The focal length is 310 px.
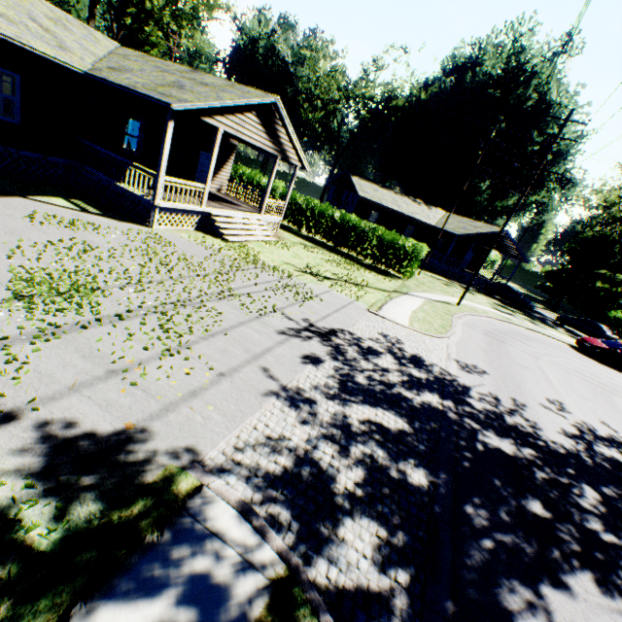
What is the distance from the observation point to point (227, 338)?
725 cm

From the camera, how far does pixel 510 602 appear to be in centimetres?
402

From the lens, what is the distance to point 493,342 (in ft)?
51.8

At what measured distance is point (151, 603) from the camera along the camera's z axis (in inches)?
109

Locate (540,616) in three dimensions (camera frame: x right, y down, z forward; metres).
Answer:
(2.95, 3.92, 3.99)

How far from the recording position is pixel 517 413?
920 cm

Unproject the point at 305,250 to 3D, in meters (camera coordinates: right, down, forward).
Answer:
(-0.34, -3.85, 19.69)

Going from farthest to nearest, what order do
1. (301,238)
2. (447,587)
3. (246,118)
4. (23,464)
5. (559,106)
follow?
(559,106), (301,238), (246,118), (447,587), (23,464)

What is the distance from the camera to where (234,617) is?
9.41 ft

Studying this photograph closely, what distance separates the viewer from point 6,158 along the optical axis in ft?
45.8

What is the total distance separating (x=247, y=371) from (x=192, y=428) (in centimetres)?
184

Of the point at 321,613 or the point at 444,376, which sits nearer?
the point at 321,613

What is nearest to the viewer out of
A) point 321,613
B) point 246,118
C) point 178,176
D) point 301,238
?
point 321,613

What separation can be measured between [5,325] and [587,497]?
1180 cm

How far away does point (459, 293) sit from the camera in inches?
1033

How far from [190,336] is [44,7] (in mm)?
17615

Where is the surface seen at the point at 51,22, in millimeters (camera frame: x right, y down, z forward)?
(-10547, -11734, 12664)

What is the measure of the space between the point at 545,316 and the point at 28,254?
4283 cm

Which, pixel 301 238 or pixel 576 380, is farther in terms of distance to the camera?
pixel 301 238

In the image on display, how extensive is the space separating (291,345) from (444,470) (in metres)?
4.29

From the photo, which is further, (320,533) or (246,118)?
(246,118)

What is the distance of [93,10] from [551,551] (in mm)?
48723

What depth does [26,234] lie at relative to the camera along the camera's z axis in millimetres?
8266
